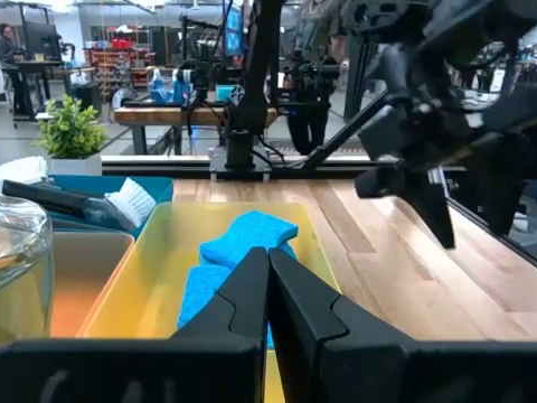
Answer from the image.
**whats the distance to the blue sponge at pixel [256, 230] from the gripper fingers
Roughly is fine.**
The gap is 34 centimetres.

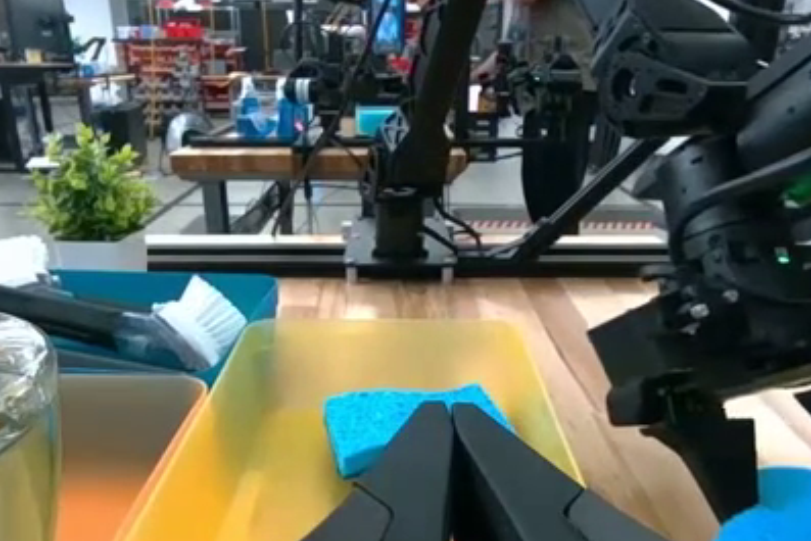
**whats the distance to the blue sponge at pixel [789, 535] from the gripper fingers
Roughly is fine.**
The gap is 30 centimetres.

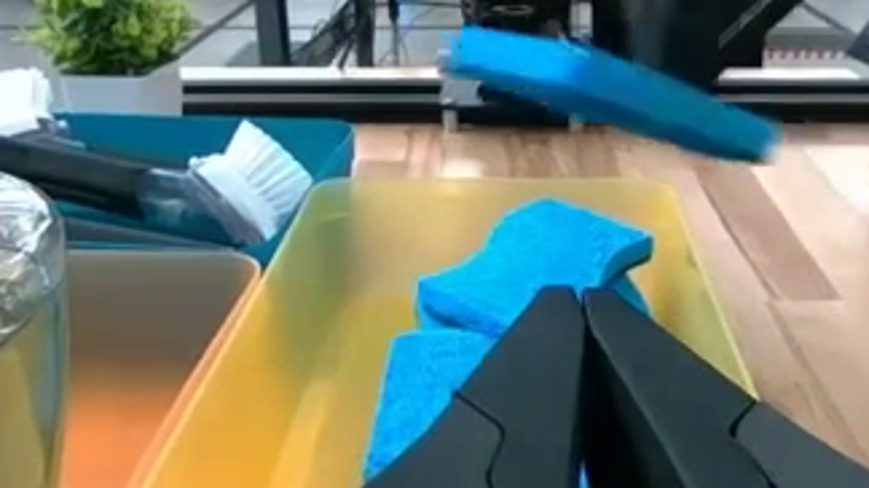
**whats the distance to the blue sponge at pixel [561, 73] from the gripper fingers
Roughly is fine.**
The gap is 16 centimetres.

